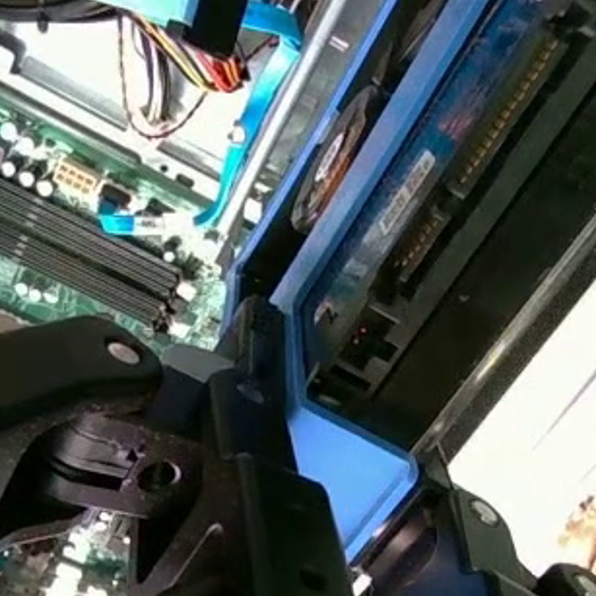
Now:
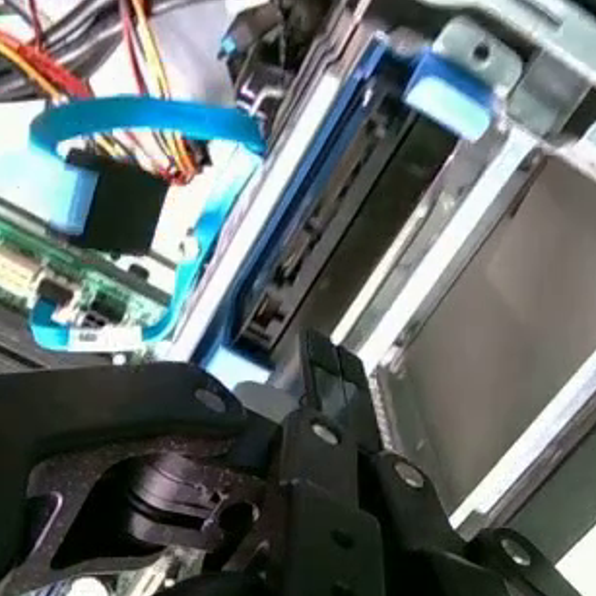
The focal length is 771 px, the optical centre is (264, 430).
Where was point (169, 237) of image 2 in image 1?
[211, 149]
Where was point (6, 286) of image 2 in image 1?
[73, 192]
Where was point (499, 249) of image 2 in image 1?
hidden
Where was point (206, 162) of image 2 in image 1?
[244, 77]
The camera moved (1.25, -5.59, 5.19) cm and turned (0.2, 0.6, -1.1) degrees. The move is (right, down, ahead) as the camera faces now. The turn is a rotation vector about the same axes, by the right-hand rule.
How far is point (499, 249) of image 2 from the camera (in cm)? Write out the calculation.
Same point in image 1: hidden, so can't triangulate
Depth: about 29.8 cm
